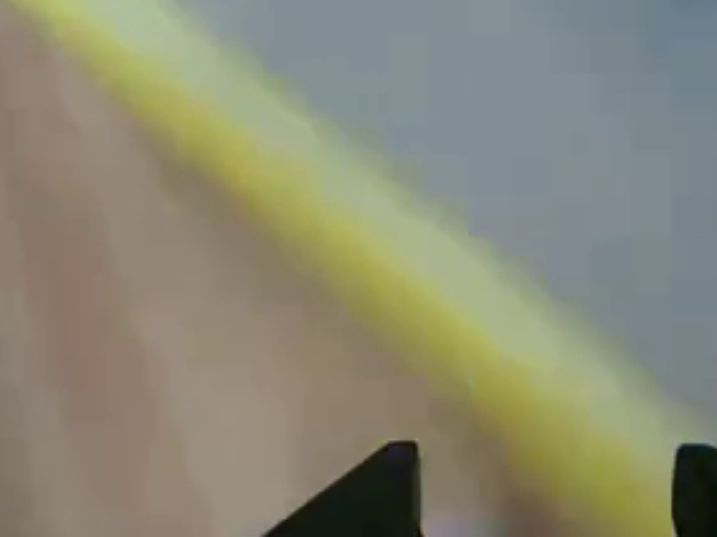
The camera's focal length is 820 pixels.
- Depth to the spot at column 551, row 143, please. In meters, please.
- 0.165 m
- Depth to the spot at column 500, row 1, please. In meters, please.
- 0.178 m
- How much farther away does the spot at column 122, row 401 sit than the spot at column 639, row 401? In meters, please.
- 0.050 m
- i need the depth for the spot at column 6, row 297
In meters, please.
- 0.219 m
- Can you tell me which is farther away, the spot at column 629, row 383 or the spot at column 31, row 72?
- the spot at column 31, row 72
